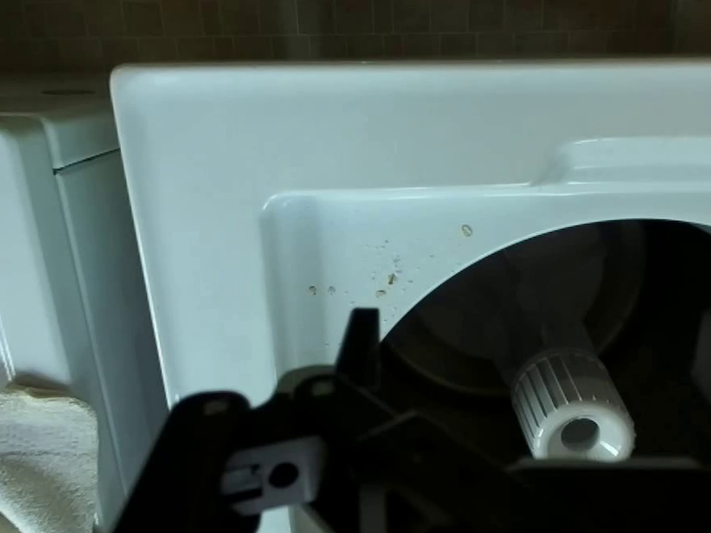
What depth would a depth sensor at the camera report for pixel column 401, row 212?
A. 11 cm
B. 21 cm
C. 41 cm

C.

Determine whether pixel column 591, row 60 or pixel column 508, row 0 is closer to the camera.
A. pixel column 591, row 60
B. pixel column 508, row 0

A.

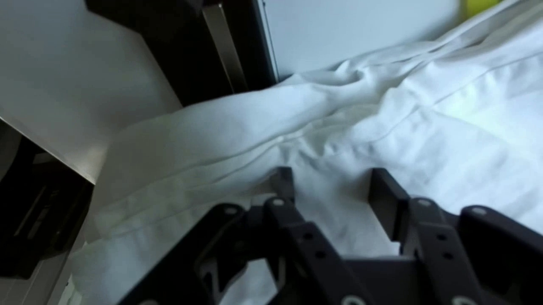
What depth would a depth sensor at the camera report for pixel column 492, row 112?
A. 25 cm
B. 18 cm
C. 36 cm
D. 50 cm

B.

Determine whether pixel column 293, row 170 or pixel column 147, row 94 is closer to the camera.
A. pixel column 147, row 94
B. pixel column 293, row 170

B.

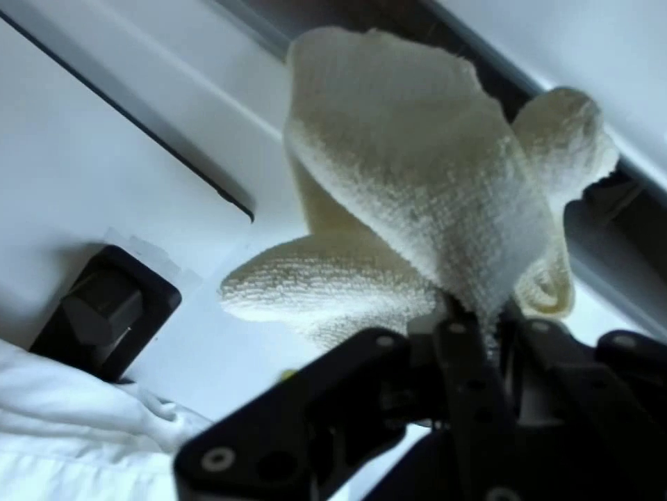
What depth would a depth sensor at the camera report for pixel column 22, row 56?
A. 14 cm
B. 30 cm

B.

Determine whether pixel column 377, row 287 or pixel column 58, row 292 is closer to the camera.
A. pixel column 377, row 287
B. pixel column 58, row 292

A.

